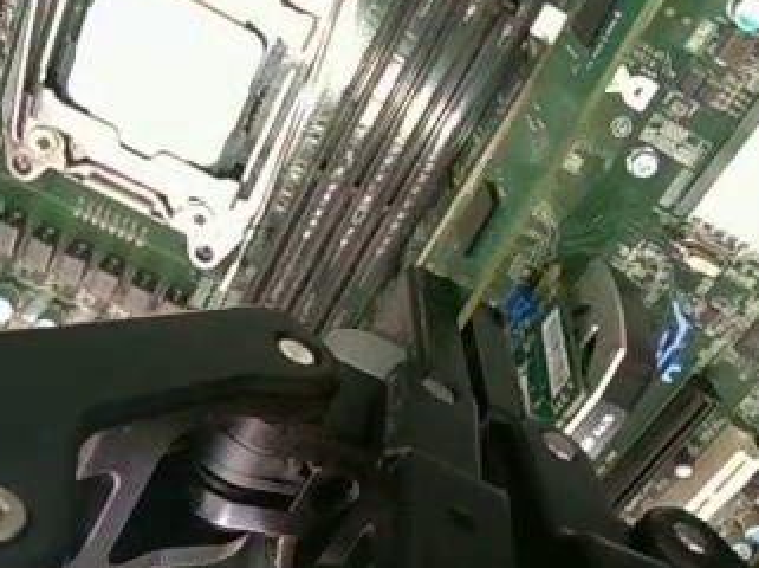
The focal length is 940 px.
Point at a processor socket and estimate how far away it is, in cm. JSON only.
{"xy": [171, 67], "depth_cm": 23.6}
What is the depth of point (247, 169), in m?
0.253
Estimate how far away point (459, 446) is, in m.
0.121
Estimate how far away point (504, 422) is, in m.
0.140
